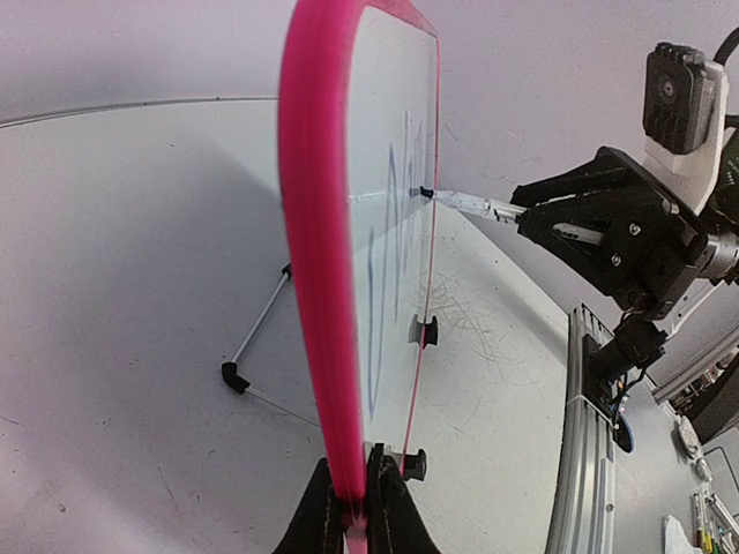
Between the spot at pixel (68, 444) and the spot at pixel (580, 380), the lens is nearest to the spot at pixel (68, 444).
The depth of the spot at pixel (224, 434) is 24 centimetres.
Depth comparison of the spot at pixel (103, 245) and the spot at pixel (513, 420): the farther is the spot at pixel (513, 420).
The camera depth at the spot at pixel (57, 257) is 25 centimetres.
As far as I can tell, the spot at pixel (397, 432) is 32 centimetres from the camera.
